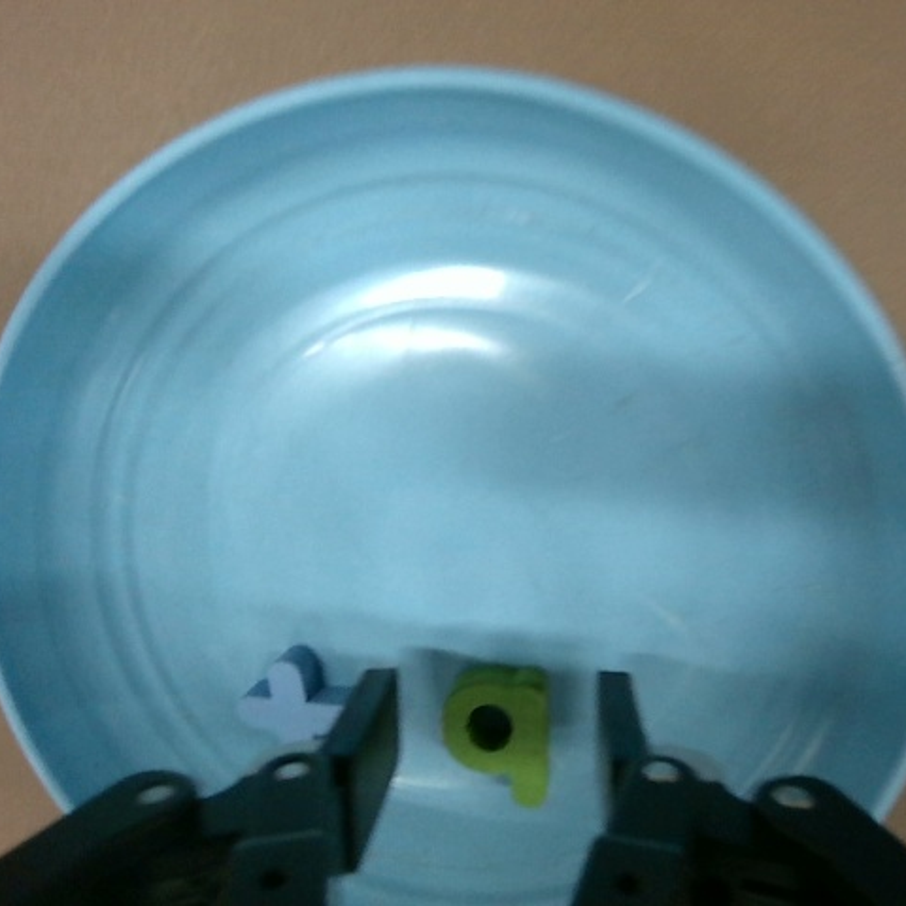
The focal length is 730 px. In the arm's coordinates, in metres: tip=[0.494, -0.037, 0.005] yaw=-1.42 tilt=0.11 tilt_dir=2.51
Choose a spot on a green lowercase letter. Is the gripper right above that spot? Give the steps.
Green lowercase letter: at (501, 729)
Going straight down, the gripper lands at: (495, 732)
Gap right in the picture: about 0.000 m
Gap up in the picture: about -0.001 m
Picture right, in the arm's axes = (cos(yaw), sin(yaw)) = (cos(-1.42), sin(-1.42)) = (0.150, -0.989)
Picture up, in the arm's axes = (-sin(yaw), cos(yaw)) = (0.989, 0.150)
Move = gap right * picture right + gap up * picture up = 0.000 * (0.150, -0.989) + (-0.001) * (0.989, 0.150) = (-0.001, 0.000) m
Goal = tip + move = (0.494, -0.037) + (-0.001, 0.000) = (0.493, -0.037) m
Distance to move = sqrt((-0.001)^2 + 0.000^2) = 0.001 m
Lined up (within 0.02 m)? 0.001 < 0.02, so yes
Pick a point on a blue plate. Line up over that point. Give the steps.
Blue plate: at (461, 378)
Going straight down, the gripper lands at: (495, 732)
Gap right in the picture: about -0.006 m
Gap up in the picture: about 0.081 m
Picture right, in the arm's axes = (cos(yaw), sin(yaw)) = (cos(-1.42), sin(-1.42)) = (0.150, -0.989)
Picture up, in the arm's axes = (-sin(yaw), cos(yaw)) = (0.989, 0.150)
Move = gap right * picture right + gap up * picture up = -0.006 * (0.150, -0.989) + 0.081 * (0.989, 0.150) = (0.079, 0.018) m
Goal = tip + move = (0.494, -0.037) + (0.079, 0.018) = (0.573, -0.019) m
Distance to move = sqrt(0.079^2 + 0.018^2) = 0.081 m
Lined up already (within 0.02 m)? 0.081 >= 0.02, so no
